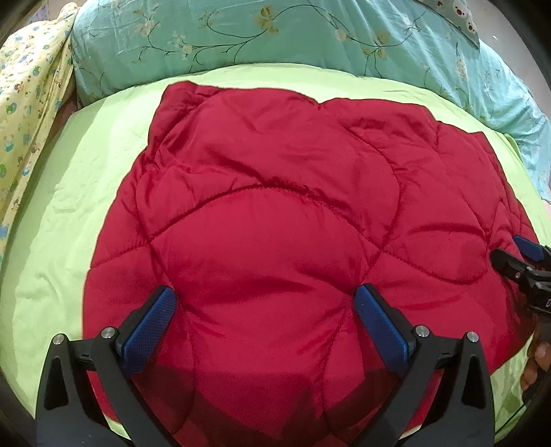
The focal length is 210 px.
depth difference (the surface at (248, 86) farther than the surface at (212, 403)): 25.3cm
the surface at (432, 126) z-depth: 15.4cm
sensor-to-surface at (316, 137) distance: 13.0cm
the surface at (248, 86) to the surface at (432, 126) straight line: 30.9cm
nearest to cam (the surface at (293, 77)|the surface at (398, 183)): The surface at (398, 183)
